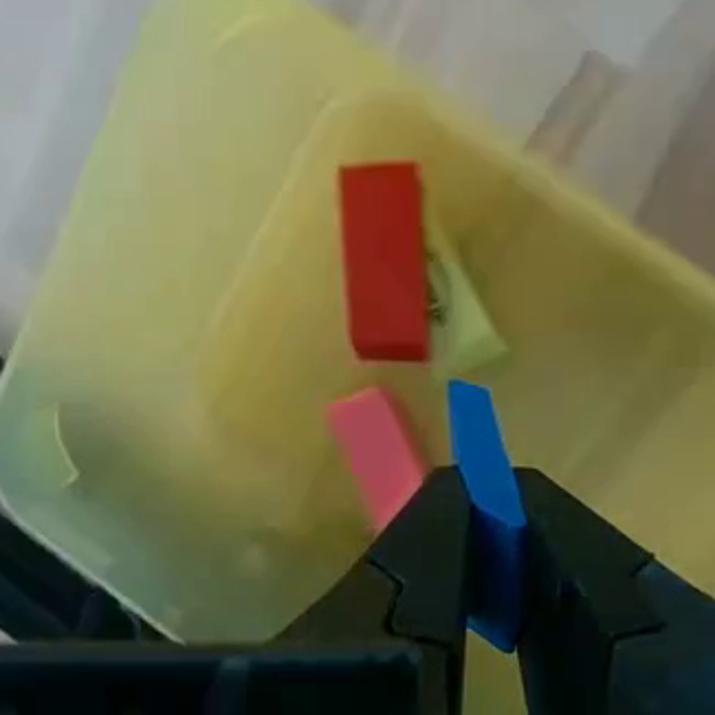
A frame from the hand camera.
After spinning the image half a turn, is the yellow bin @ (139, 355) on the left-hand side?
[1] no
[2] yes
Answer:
[1] no
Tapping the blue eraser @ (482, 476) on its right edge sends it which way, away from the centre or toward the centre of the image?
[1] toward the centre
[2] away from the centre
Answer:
[1] toward the centre
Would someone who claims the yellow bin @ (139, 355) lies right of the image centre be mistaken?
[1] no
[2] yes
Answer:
[2] yes
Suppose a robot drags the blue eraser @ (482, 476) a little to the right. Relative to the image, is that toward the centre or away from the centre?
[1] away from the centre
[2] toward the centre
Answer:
[1] away from the centre
